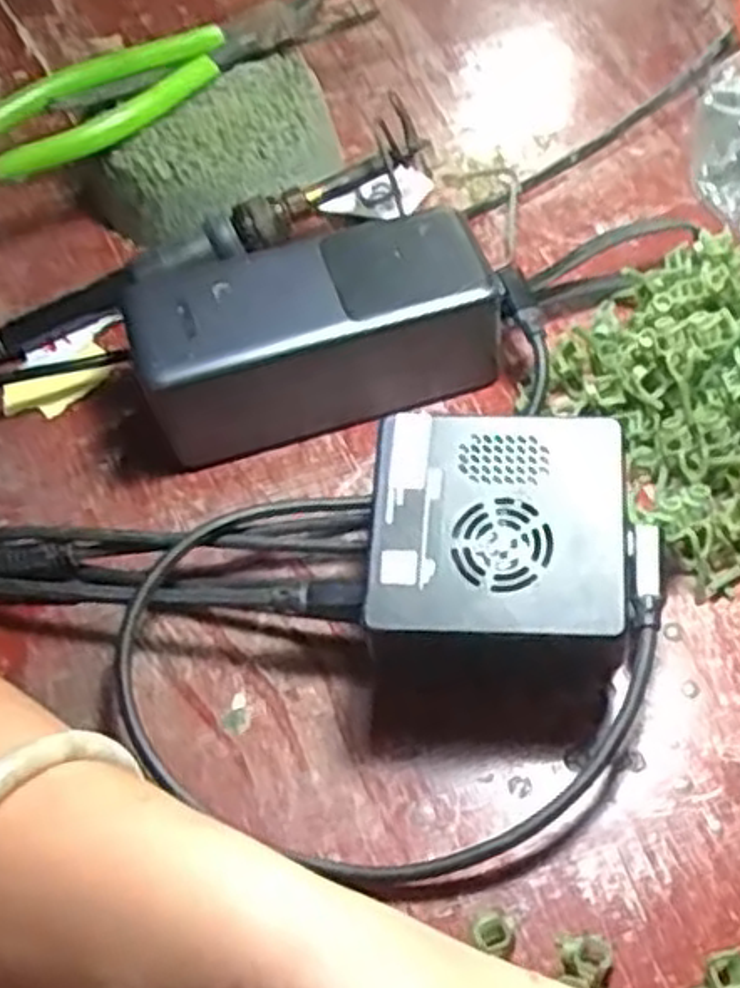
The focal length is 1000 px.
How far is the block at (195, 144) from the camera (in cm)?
42.7
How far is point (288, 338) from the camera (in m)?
0.347
